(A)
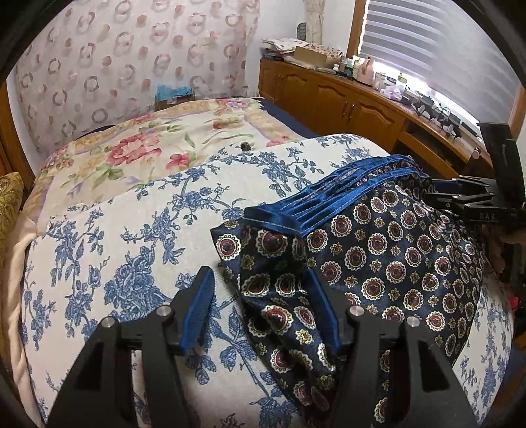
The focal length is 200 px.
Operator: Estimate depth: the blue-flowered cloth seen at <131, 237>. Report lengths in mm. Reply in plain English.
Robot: The camera is 129mm from the blue-flowered cloth seen at <131, 237>.
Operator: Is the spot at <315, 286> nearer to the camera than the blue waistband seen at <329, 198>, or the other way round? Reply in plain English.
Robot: The spot at <315, 286> is the nearer one.
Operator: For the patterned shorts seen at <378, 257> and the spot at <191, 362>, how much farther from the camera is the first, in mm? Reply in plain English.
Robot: Close to 34mm.
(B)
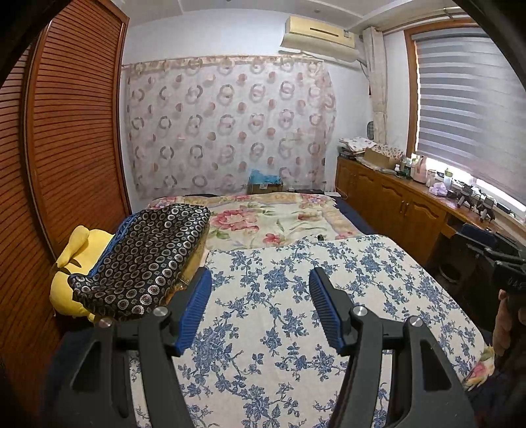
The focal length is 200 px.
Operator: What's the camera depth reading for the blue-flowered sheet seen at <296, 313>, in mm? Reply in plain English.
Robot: Approximately 283mm.
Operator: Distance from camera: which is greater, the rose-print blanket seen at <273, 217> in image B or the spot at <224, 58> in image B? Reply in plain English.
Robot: The spot at <224, 58> in image B is deeper.
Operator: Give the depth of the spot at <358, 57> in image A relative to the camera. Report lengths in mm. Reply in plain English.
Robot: Close to 1102mm.
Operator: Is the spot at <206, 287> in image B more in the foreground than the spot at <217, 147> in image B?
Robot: Yes
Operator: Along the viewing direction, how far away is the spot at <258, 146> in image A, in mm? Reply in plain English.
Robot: Maybe 716mm.
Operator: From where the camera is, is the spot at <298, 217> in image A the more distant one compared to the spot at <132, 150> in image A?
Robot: No
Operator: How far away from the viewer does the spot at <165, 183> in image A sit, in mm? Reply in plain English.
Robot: Looks like 168mm.
